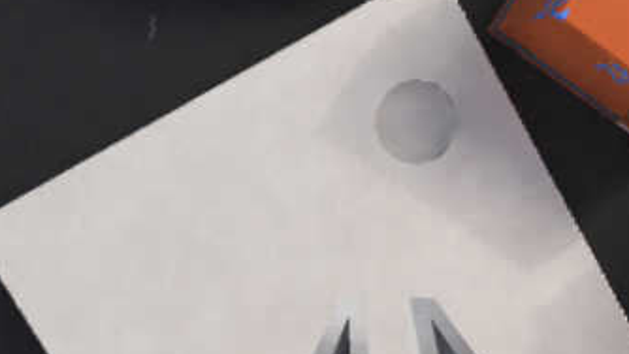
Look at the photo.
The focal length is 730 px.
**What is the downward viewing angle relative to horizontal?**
80 deg

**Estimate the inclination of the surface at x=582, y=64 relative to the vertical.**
0 deg

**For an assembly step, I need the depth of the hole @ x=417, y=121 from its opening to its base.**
0.003 metres

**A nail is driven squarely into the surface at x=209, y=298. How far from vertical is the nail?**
0 deg

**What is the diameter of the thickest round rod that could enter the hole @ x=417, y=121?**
0.020 metres

